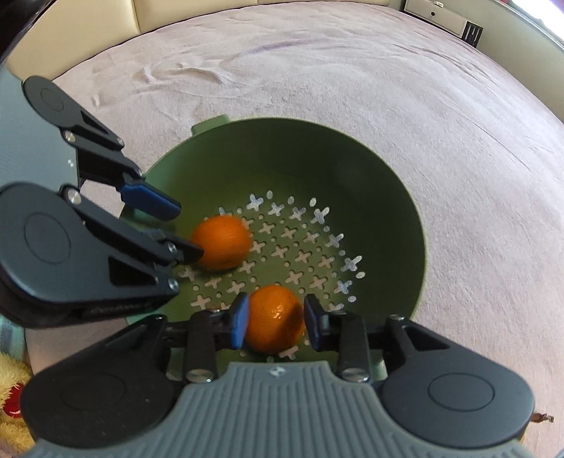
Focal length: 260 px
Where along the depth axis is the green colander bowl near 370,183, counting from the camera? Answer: 19.0 cm
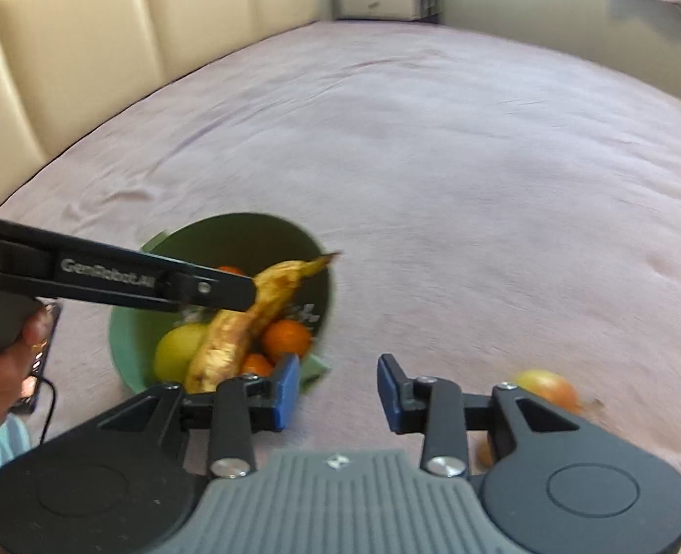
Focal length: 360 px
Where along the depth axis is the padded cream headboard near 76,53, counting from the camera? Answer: 65.8 cm
